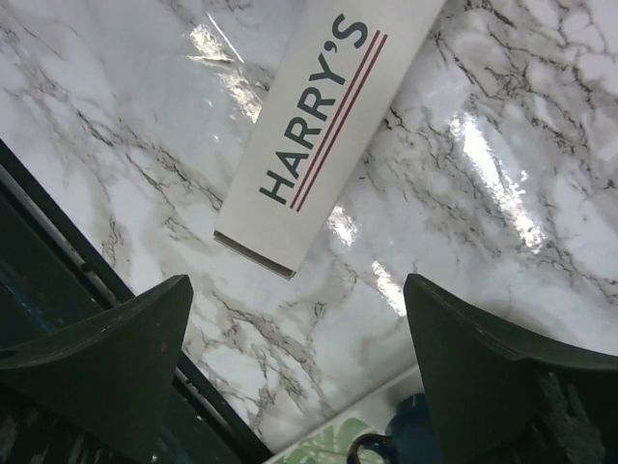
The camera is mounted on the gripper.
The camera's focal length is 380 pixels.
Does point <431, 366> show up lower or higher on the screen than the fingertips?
Lower.
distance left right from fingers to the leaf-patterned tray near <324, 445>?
1.7 centimetres to the right.
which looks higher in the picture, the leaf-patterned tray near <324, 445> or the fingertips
The fingertips.
